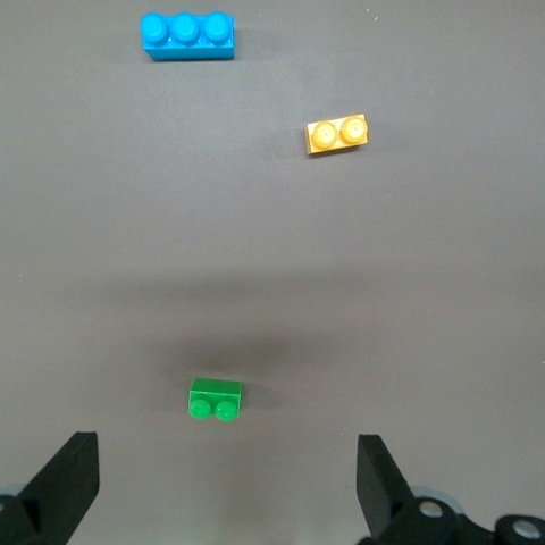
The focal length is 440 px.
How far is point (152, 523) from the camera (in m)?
0.622
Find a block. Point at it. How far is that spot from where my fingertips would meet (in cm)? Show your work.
Where the fingertips would meet: pixel (230, 443), depth ≈ 16.4 cm
Block: pixel (184, 36), depth ≈ 44.5 cm
Ahead = object depth − fingertip depth = 44.5 − 16.4 = 28.1 cm
Right of the fingertips ≈ -6.4 cm
Down from the fingertips ≈ -30.7 cm
Straight-line distance = √(ahead² + right² + down²) = √(28.1² + (-6.4)² + (-30.7)²) = 42.1 cm
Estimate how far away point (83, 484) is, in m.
0.143
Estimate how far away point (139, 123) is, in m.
0.500
